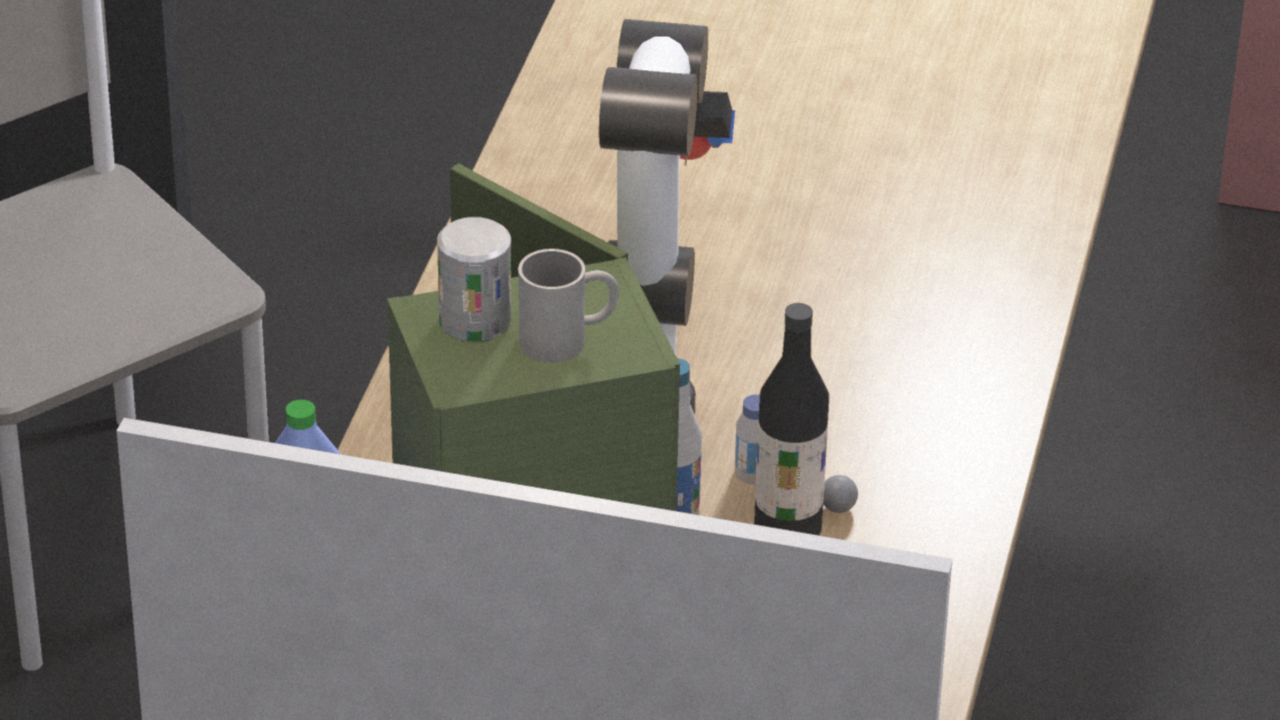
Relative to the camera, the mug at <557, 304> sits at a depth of 387 cm.
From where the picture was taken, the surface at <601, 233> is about 474 cm away.
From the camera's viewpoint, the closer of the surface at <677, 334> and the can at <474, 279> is the can at <474, 279>.
